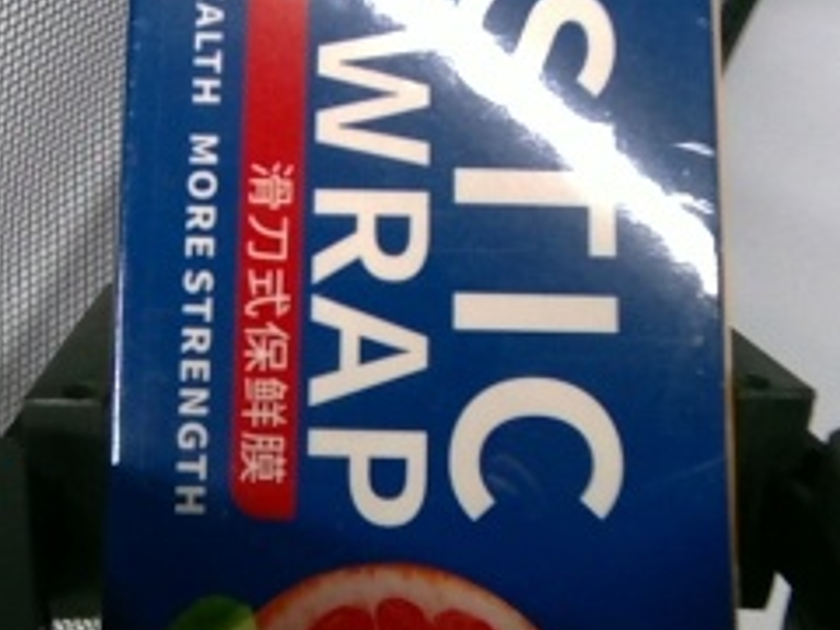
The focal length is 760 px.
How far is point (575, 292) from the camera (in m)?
0.068
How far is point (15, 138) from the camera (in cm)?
29.2
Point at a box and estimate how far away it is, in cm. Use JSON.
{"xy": [418, 264], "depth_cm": 6.8}
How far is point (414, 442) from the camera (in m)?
0.067
